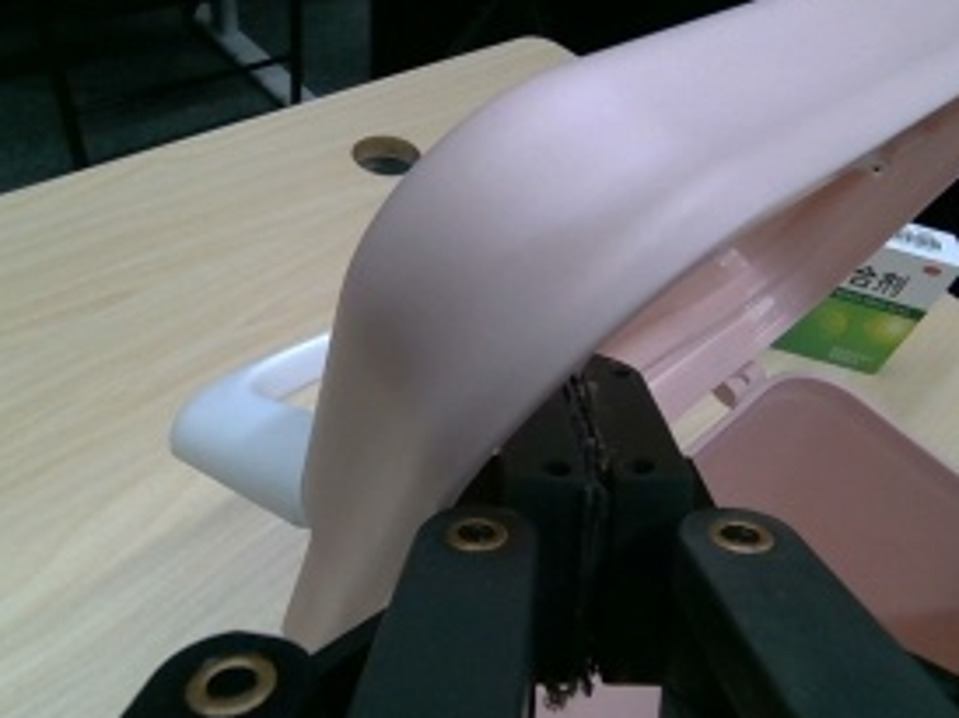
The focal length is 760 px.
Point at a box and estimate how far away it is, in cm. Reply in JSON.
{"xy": [852, 330], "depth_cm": 45.4}
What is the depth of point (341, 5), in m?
2.03
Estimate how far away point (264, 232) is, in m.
0.47
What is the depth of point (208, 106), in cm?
162.2
